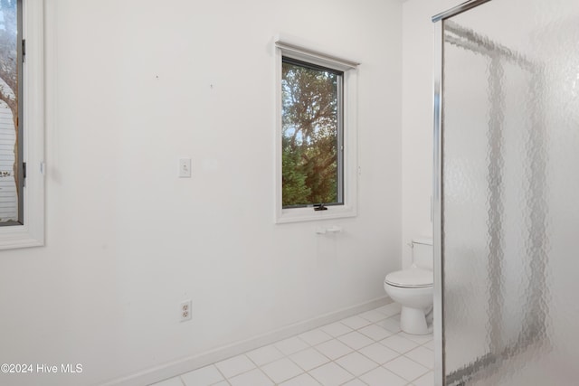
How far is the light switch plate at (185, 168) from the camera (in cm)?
175.8
